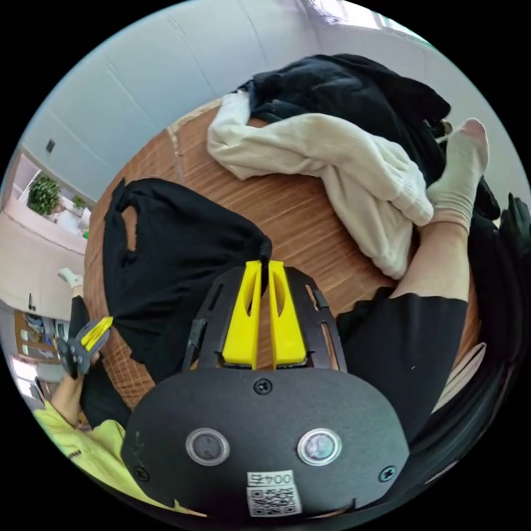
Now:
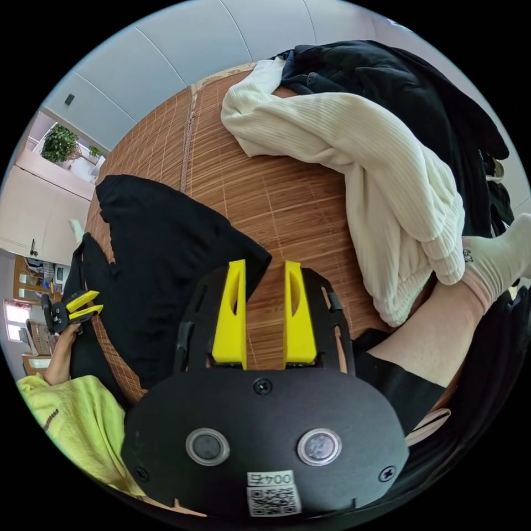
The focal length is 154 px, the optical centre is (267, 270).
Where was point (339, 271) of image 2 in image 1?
[339, 248]
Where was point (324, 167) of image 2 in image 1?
[305, 176]
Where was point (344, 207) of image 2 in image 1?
[328, 200]
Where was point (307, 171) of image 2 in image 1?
[293, 181]
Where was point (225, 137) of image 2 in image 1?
[216, 168]
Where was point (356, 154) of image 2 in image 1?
[327, 157]
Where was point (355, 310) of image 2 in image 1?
[363, 275]
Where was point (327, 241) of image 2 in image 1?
[323, 228]
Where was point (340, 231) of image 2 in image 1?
[330, 218]
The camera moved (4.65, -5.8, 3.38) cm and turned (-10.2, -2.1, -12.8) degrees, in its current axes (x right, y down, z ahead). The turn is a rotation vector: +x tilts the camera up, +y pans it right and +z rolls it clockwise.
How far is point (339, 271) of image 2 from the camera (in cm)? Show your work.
Same point in image 1: (339, 248)
Lens distortion: too large to triangulate
Depth by eye ≈ 22.6 cm
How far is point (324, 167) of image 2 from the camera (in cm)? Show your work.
Same point in image 1: (305, 176)
Lens distortion: too large to triangulate
Depth by eye ≈ 24.6 cm
